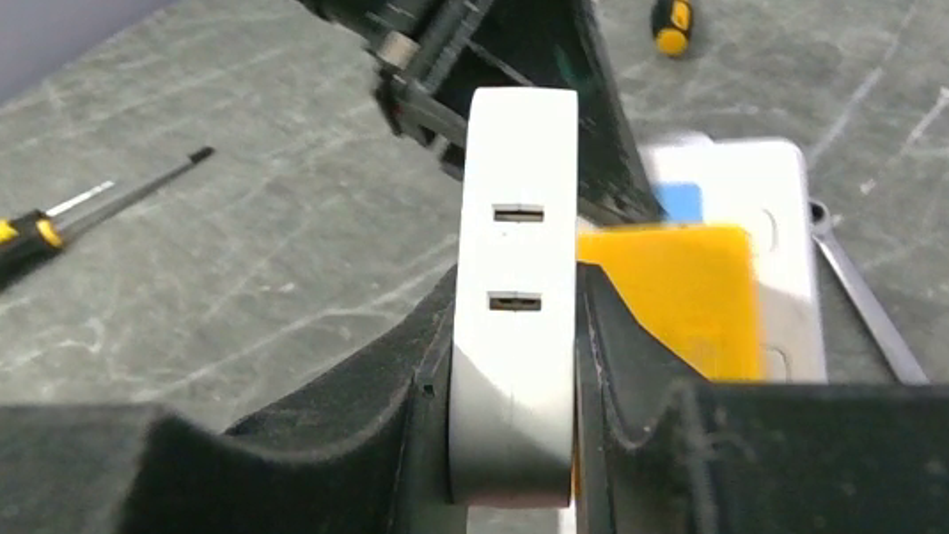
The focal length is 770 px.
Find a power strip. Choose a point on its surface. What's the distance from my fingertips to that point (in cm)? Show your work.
Where the fingertips would meet: at (530, 281), depth ≈ 14.9 cm
Power strip: at (511, 401), depth ≈ 10.1 cm
Forward = object depth − fingertip depth = 10.1 − 14.9 = -4.8 cm
Right of the fingertips ≈ -0.1 cm
Down from the fingertips ≈ 1.0 cm
Total distance = √(forward² + right² + down²) = √((-4.8)² + (-0.1)² + 1.0²) = 4.9 cm
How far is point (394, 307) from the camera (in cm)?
39.3
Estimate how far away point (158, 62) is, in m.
0.56
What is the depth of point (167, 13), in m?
0.59
